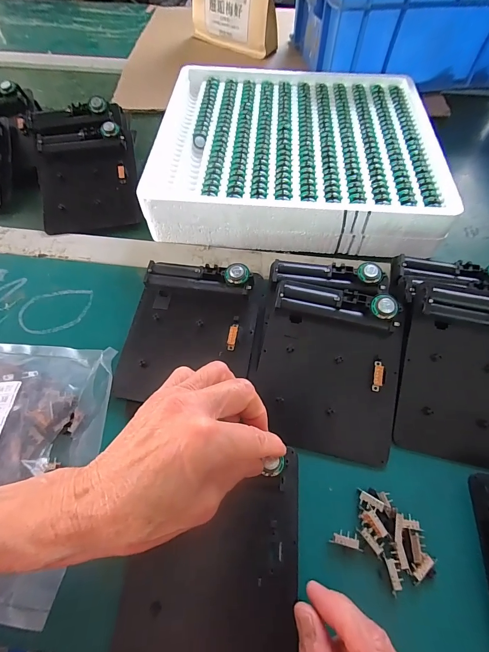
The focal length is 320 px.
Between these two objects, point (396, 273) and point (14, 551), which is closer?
point (14, 551)

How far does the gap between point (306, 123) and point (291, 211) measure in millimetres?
166

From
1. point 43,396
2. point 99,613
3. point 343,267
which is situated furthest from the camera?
point 343,267

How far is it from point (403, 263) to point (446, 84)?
425mm

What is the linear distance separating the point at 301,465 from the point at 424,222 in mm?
257

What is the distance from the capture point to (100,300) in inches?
12.43

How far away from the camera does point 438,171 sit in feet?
1.130

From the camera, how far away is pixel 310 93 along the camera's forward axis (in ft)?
1.419

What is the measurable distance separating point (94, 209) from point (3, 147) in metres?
0.169

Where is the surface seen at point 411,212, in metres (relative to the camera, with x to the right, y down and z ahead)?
(0.162, -0.110, 0.308)

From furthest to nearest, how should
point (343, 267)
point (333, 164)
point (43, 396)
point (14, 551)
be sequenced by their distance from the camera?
point (333, 164), point (343, 267), point (43, 396), point (14, 551)

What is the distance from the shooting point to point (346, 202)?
322mm

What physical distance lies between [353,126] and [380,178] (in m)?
0.103

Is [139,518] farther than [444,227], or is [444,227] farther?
[444,227]

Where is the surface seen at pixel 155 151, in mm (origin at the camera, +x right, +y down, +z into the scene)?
(-99, -195, 353)

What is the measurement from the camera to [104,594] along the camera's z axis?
0.670ft

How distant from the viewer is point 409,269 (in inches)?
11.52

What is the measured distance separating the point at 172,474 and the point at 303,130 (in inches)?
15.82

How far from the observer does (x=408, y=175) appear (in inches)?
13.53

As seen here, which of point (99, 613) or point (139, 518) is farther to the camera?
point (99, 613)

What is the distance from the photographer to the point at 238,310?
10.94 inches

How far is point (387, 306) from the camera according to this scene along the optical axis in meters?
0.251

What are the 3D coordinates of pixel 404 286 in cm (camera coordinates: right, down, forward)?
(13.9, -3.4, 27.5)
